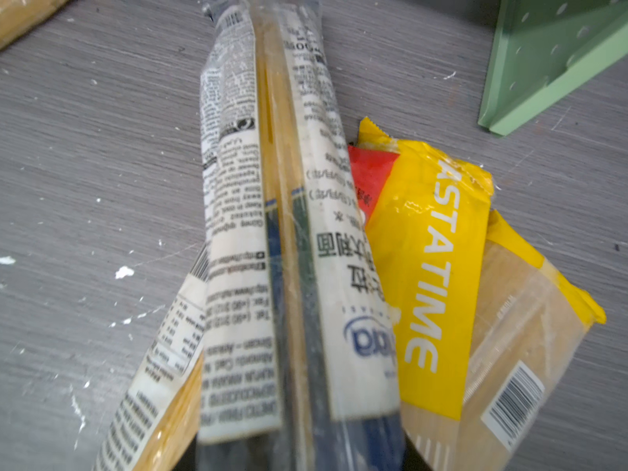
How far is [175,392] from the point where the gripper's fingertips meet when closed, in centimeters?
5.8

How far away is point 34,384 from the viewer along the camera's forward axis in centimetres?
14.4

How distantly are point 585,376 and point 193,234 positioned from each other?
0.889ft

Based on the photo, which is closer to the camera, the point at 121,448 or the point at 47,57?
the point at 121,448

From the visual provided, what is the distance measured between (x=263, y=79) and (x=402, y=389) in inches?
5.63

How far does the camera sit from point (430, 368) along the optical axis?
4.98 inches

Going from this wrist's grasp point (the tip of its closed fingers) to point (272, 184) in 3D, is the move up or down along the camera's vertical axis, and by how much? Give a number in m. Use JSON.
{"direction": "up", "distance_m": 0.067}

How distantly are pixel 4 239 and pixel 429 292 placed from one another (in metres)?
0.256

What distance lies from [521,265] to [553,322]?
33 millimetres

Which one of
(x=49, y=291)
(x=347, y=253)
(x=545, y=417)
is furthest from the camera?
(x=545, y=417)

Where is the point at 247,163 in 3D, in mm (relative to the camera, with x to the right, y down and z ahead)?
(-23, -23, 89)

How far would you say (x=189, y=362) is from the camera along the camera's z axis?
0.380ft

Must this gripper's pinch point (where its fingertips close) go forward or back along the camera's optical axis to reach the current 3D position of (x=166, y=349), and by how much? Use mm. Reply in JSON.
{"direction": "forward", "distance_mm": 26}

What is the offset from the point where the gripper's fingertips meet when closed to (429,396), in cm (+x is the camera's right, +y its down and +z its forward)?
(5.9, 1.8, 3.0)

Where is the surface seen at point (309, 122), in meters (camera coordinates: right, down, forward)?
(-0.002, -0.041, 0.103)

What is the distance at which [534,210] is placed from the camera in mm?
200

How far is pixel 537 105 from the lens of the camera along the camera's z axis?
0.164 metres

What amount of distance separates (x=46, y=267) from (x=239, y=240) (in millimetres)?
169

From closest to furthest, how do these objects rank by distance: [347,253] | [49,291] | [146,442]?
[347,253] < [146,442] < [49,291]

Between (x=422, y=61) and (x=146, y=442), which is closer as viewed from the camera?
(x=146, y=442)

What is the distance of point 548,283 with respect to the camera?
15.8cm

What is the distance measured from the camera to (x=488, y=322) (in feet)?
0.503

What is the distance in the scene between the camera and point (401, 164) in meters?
0.163

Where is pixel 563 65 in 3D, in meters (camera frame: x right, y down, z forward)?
(0.131, -0.084, 0.147)

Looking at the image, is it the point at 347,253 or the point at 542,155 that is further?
the point at 542,155

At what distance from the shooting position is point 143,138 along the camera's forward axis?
176 millimetres

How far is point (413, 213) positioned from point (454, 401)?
0.089m
